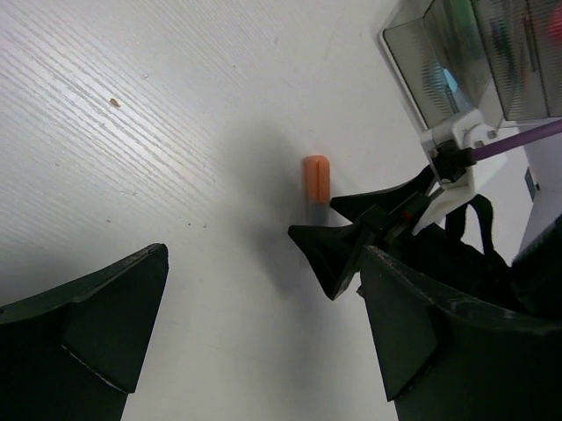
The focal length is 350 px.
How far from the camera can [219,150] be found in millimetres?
279

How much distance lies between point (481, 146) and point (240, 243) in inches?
7.65

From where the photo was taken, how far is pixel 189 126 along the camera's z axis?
261 millimetres

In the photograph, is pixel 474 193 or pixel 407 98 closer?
pixel 474 193

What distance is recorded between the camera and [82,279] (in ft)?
0.34

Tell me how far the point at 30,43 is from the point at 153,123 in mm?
80

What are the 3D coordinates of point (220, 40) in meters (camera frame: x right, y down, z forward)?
(-0.042, -0.136, 0.269)

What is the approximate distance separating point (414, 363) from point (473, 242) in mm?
623

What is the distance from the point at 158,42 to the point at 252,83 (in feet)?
0.27

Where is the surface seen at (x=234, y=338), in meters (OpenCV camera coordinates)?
(-0.036, 0.113, 0.311)

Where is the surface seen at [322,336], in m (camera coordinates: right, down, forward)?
(0.054, 0.138, 0.387)

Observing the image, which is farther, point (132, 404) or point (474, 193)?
point (132, 404)

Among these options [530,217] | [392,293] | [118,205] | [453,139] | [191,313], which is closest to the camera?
[392,293]

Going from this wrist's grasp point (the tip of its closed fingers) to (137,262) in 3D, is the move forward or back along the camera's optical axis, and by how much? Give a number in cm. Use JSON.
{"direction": "back", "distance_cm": 3.0}

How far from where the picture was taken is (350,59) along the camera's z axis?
14.32 inches

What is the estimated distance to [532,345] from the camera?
1.94 inches

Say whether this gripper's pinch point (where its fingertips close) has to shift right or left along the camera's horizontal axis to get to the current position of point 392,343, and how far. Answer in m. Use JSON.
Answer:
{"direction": "right", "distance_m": 0.043}

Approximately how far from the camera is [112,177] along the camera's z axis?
23.2cm

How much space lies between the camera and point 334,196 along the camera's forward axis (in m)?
0.37

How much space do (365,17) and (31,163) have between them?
348 millimetres

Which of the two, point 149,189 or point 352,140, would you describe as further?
point 352,140

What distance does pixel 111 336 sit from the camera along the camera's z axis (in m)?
0.10

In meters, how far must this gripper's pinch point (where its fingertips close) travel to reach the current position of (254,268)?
0.17

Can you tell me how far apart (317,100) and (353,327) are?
10.64 inches

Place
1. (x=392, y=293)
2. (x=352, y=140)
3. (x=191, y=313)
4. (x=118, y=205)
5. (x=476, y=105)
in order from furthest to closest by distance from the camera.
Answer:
(x=476, y=105) > (x=352, y=140) > (x=191, y=313) > (x=118, y=205) > (x=392, y=293)

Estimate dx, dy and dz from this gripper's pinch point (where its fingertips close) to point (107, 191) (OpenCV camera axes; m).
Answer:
(-0.107, -0.032, 0.081)

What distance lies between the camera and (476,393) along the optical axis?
0.214ft
